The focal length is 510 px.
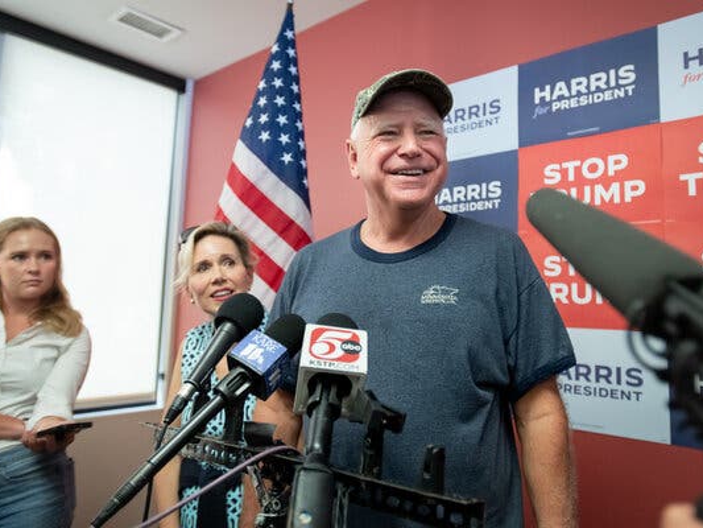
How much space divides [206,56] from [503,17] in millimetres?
2192

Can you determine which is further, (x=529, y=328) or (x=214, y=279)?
(x=214, y=279)

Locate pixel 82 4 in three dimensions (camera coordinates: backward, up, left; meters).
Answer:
(-3.06, 1.52, 1.58)

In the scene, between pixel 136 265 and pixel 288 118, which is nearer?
pixel 288 118

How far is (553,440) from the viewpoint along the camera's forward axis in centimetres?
99

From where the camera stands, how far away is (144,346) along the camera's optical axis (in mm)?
3773

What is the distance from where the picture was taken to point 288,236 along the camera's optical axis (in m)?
2.40

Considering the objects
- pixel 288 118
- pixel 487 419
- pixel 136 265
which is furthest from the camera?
pixel 136 265

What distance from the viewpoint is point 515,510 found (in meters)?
1.00

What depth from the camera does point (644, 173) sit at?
1733mm

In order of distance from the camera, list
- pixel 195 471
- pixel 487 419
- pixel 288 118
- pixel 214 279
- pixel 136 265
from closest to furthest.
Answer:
pixel 487 419 → pixel 195 471 → pixel 214 279 → pixel 288 118 → pixel 136 265

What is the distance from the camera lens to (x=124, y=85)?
3731 millimetres

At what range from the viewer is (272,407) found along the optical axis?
3.88 feet

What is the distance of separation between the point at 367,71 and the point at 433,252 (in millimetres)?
1975

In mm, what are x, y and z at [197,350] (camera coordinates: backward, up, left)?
(-1754, -292, 521)

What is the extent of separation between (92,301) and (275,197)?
183 centimetres

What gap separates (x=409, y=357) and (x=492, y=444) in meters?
0.23

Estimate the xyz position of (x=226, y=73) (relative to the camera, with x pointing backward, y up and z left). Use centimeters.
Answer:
(-374, 138, 90)

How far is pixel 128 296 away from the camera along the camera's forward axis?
3.69 metres

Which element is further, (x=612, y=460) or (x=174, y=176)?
(x=174, y=176)

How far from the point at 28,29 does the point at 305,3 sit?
70.9 inches

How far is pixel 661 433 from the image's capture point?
1.63 meters

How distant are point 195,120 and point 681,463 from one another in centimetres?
368
